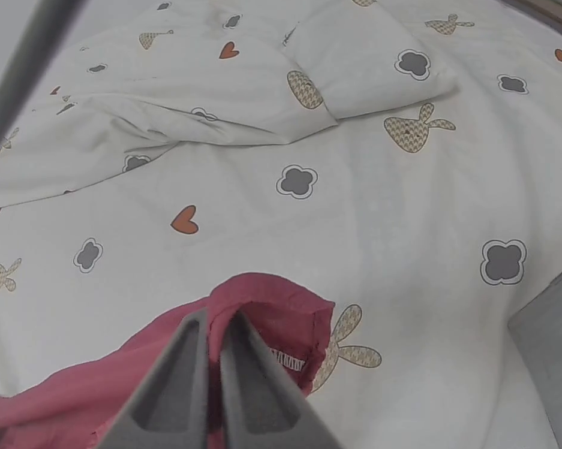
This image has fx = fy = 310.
Input: For this image, determine the depth of the surface at column 412, row 331.
Output: It's 261 mm away.
Input: How far does the camera sit from the surface at column 491, row 216?
Output: It's 291 mm away.
Input: Depth estimate for the surface at column 394, row 377, please.
Output: It's 246 mm away.
Input: Could you work out the distance between the surface at column 394, row 377 and the surface at column 238, row 192?
Output: About 249 mm.
